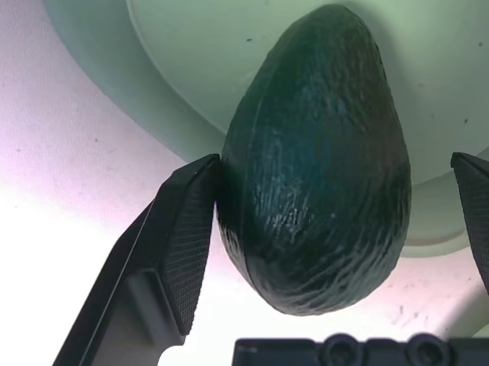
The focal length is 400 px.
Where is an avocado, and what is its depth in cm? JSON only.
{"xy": [313, 203], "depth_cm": 9.9}
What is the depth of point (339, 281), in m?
0.106
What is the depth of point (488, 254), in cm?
10.3
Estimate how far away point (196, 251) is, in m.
0.102
